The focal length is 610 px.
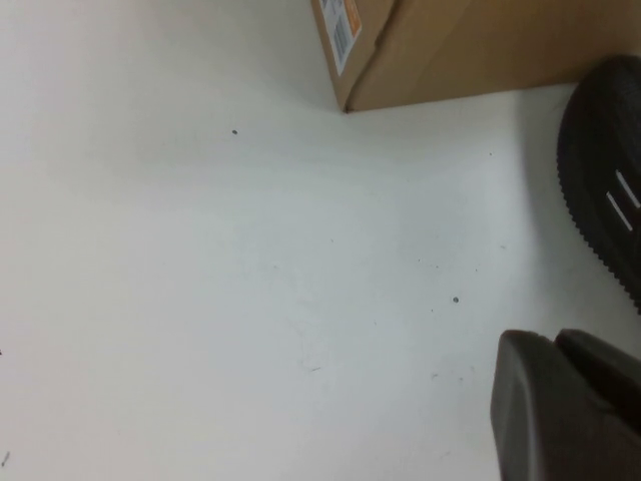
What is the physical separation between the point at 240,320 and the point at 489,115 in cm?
20.5

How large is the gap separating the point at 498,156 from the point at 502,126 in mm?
21

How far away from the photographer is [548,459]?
0.222ft

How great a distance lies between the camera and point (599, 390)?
0.087 meters

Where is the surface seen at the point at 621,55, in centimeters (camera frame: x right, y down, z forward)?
(18.5, -12.0, 37.2)

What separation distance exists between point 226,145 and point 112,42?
9.2 centimetres

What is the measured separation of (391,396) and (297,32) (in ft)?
0.754

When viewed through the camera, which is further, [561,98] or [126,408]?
[561,98]

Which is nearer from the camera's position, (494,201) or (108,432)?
(108,432)

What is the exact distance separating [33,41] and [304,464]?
284mm

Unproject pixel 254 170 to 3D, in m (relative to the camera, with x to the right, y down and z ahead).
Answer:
(-0.037, -0.049, 0.358)

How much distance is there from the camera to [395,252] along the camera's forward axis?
14.15 inches

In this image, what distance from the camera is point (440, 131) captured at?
38.3 centimetres

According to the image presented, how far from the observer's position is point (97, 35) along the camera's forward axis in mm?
363

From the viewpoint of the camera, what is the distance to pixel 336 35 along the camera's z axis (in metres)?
0.353

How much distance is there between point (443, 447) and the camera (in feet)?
1.099

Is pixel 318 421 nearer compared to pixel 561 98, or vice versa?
pixel 318 421

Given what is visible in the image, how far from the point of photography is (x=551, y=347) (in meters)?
0.102

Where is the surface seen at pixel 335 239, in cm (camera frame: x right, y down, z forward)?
(1.1, -0.8, 35.6)

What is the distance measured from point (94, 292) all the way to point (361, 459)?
0.168 metres

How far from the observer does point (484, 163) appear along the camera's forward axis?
0.382m
